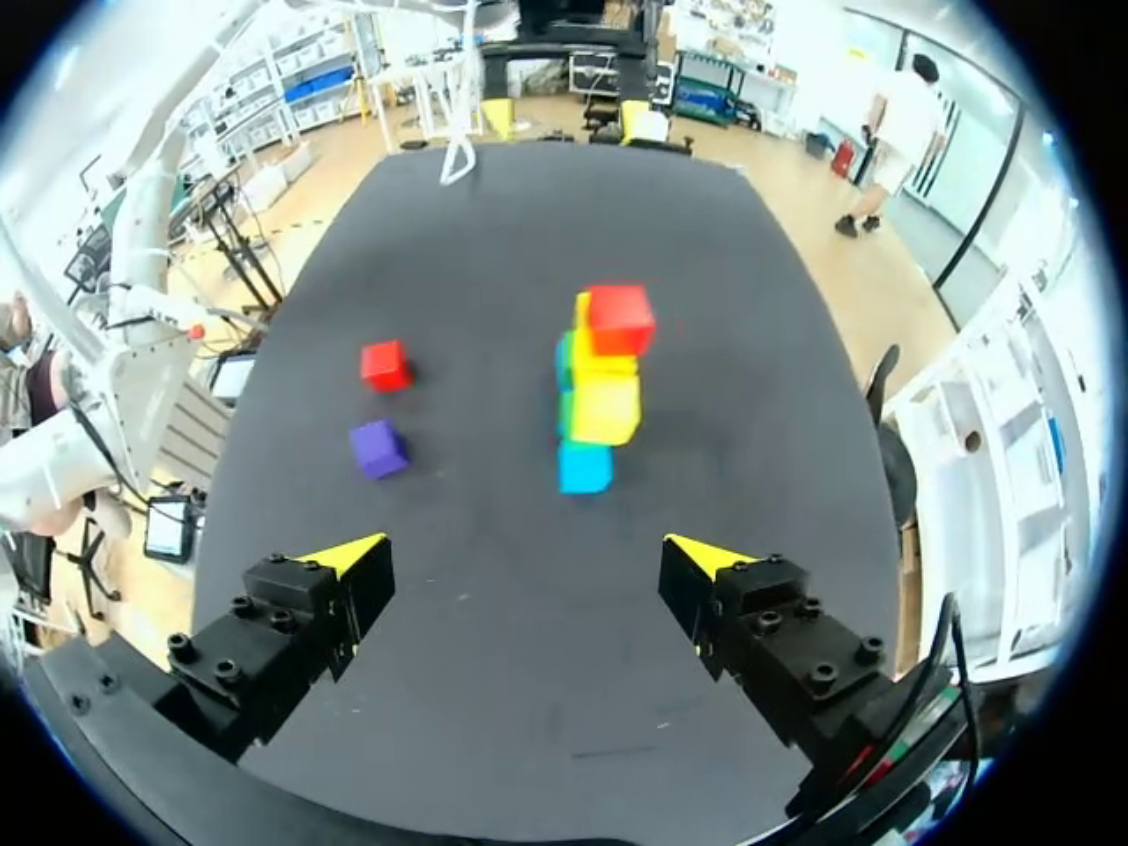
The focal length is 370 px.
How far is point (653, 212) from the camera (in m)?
0.43
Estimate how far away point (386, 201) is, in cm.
45.1
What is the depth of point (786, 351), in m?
0.32
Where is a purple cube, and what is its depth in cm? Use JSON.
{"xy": [378, 445], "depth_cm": 24.6}
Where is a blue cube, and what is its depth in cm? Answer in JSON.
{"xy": [586, 462], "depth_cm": 24.2}
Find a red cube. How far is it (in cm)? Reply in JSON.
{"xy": [621, 321], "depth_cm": 18.5}
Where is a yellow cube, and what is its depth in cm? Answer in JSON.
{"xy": [605, 397], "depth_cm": 19.9}
